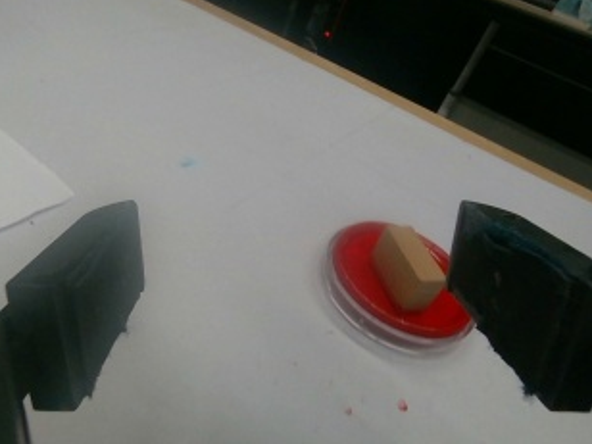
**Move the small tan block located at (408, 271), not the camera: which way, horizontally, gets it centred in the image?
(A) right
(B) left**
B

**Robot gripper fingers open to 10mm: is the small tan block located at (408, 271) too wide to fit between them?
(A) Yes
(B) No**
A

